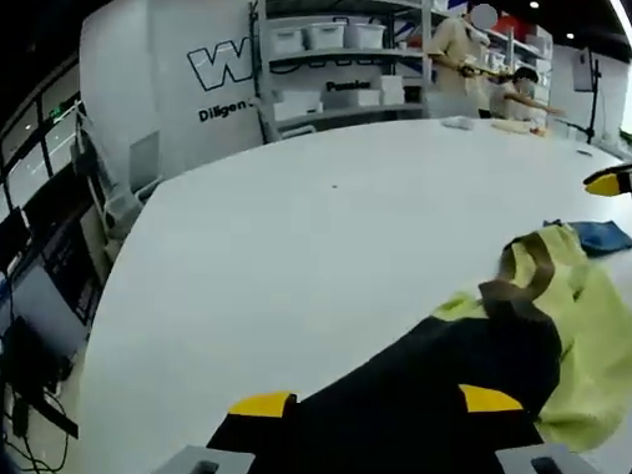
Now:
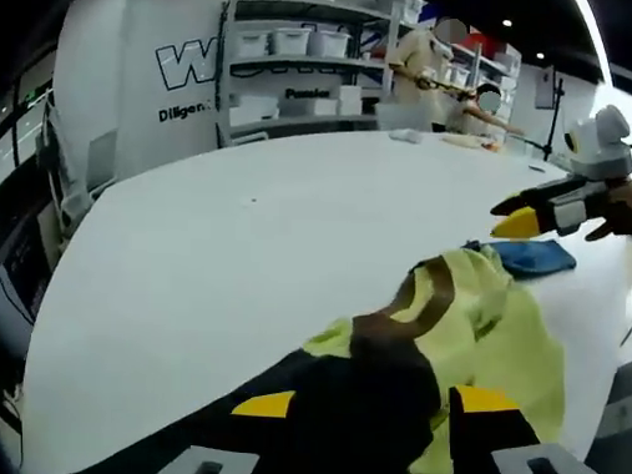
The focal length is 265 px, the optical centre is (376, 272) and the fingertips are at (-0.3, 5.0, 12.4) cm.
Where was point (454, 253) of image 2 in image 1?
[544, 230]
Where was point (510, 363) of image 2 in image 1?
[594, 328]
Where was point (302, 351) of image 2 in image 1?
[433, 318]
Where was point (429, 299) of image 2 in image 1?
[534, 269]
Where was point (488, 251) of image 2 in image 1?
[568, 229]
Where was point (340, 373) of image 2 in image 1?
[475, 335]
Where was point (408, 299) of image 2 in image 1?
[511, 272]
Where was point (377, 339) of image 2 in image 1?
[507, 301]
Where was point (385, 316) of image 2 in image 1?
[506, 282]
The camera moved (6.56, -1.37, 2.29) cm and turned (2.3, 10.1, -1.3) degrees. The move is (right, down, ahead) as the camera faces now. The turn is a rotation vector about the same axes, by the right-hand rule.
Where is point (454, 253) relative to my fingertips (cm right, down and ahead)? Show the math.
Match in image 1: (544, 230)
Lens distortion: too large to triangulate
Estimated depth ≈ 25.3 cm
Right of the camera ≈ 7.7 cm
Down from the camera ≈ -1.9 cm
From the fingertips = (right, down, depth) - fingertips = (7.7, -1.9, 25.3) - (-0.3, 5.0, 12.4) = (8.0, -6.9, 12.9) cm
Would closing now pinch that exact spot? no
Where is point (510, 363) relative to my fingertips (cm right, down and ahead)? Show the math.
Match in image 1: (594, 328)
Lens distortion: too large to triangulate
Estimated depth ≈ 21.2 cm
Right of the camera ≈ 12.4 cm
Down from the camera ≈ 8.4 cm
From the fingertips = (right, down, depth) - fingertips = (12.4, 8.4, 21.2) - (-0.3, 5.0, 12.4) = (12.7, 3.4, 8.8) cm
Would closing now pinch that exact spot? no
